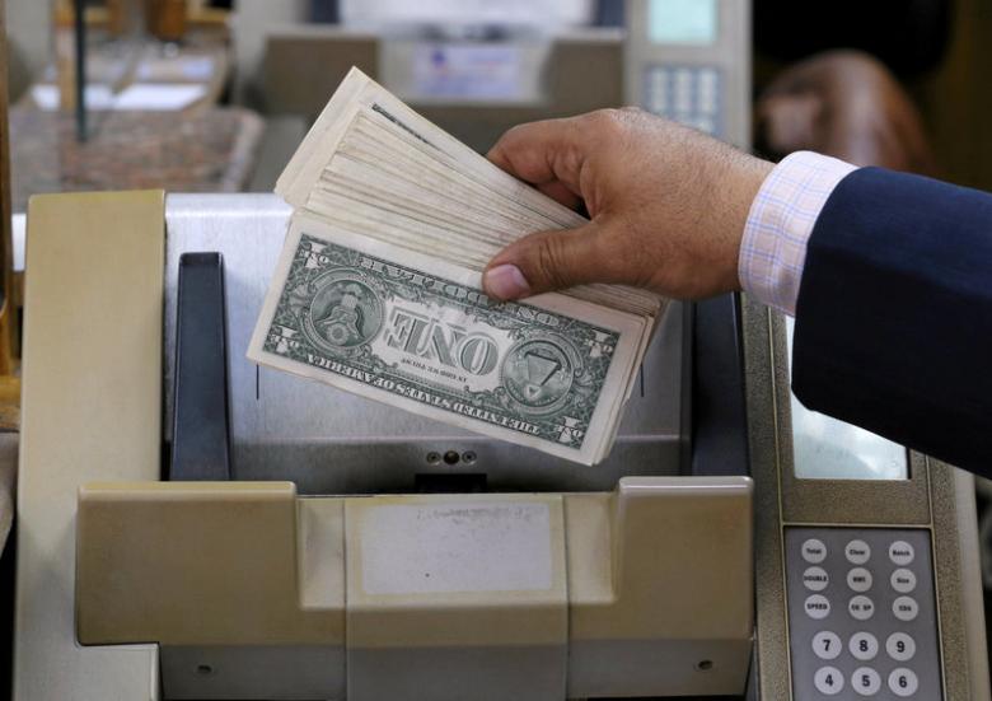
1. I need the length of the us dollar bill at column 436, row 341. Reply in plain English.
It measures roughly 6.0 in.
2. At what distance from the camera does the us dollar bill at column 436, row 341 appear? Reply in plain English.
Roughly 38.8 in from the viewpoint.
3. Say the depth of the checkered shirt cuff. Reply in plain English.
Depth: 37.2 in.
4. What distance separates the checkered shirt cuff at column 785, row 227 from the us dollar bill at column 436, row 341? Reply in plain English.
roughly 6.1 in
